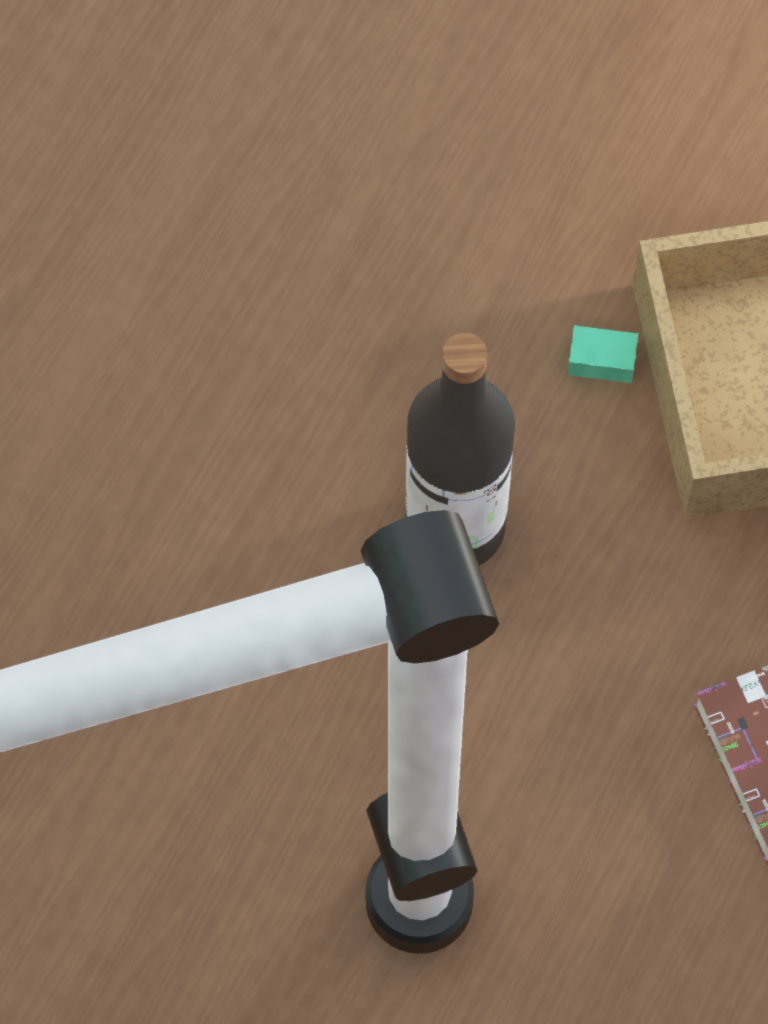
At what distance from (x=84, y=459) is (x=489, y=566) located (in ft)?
1.050

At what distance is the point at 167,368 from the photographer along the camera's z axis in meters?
2.526

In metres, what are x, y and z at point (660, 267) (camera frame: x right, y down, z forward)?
(0.209, -0.185, 2.477)

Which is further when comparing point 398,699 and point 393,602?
point 398,699

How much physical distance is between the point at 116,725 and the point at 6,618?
0.120 metres

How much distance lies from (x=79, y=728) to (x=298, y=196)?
0.823 m

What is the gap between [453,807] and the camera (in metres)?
2.115

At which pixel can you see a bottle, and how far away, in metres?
(462, 446), 2.273 metres

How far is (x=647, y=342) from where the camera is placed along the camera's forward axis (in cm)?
252.5

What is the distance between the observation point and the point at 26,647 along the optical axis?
2.437 metres

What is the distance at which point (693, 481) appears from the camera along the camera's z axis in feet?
7.918

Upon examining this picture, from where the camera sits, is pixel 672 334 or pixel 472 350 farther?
pixel 672 334

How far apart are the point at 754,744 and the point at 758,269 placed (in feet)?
1.287

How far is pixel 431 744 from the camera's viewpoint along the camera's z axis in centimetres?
196.3

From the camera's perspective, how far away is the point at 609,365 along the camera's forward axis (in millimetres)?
2502

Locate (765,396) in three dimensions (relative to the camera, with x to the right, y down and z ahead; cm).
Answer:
(29.3, -8.9, 251.5)

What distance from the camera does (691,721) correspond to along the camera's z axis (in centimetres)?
241.6

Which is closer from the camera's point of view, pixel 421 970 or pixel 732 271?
pixel 421 970
